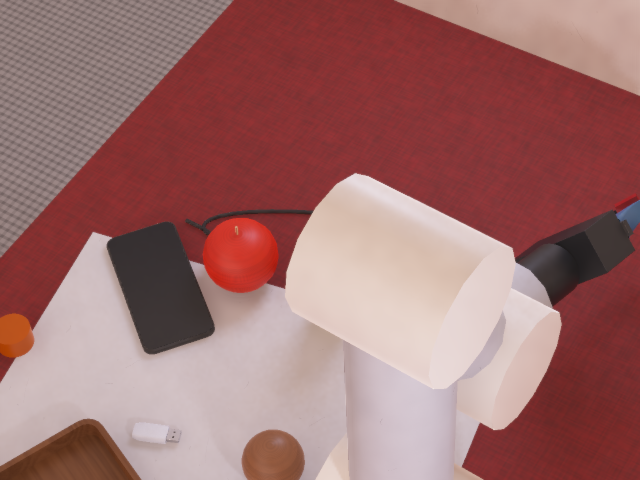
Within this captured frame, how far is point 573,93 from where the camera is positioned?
181.6cm

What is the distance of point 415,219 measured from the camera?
114.7 cm

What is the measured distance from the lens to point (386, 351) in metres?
1.144

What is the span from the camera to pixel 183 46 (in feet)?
9.288

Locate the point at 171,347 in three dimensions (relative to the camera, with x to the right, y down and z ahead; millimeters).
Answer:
(-143, 103, 1637)

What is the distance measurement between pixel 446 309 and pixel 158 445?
1.775 ft

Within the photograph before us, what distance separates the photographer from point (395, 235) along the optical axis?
3.730 ft

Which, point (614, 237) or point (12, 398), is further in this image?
point (12, 398)

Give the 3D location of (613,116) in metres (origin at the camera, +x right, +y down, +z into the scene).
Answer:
(0.309, -0.130, 1.793)

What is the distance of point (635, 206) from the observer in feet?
5.166

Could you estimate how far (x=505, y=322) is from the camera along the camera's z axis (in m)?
1.356

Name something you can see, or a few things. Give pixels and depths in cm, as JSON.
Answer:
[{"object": "phone", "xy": [160, 288], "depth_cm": 167.7}, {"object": "ball", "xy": [273, 457], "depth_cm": 149.6}]

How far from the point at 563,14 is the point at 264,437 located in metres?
0.582

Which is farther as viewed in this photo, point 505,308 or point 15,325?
point 15,325

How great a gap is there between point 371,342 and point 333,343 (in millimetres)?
487

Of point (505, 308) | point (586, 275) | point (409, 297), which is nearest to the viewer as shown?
point (409, 297)

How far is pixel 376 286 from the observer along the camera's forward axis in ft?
3.704

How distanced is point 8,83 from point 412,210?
5.772ft
